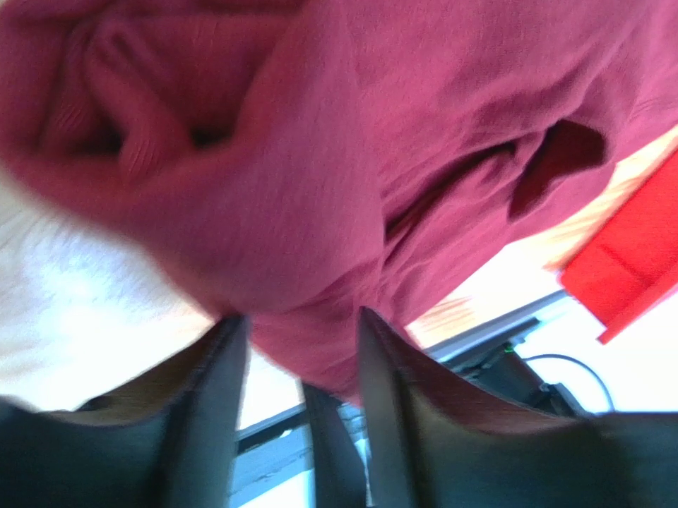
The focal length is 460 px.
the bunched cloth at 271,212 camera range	105 mm
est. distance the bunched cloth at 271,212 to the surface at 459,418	61 mm
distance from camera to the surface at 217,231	99 mm
